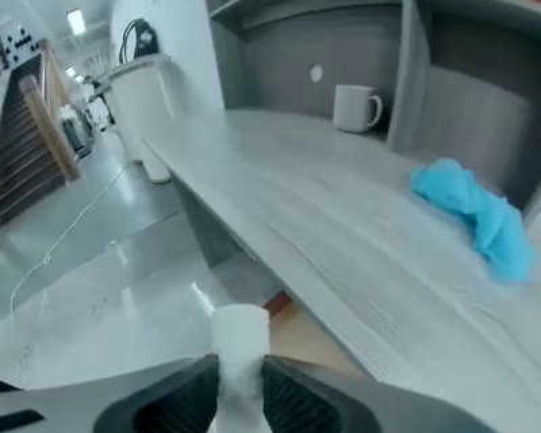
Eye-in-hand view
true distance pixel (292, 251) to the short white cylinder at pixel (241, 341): 9.9cm
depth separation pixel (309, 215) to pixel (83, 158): 234.9cm
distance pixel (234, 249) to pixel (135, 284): 63.6cm
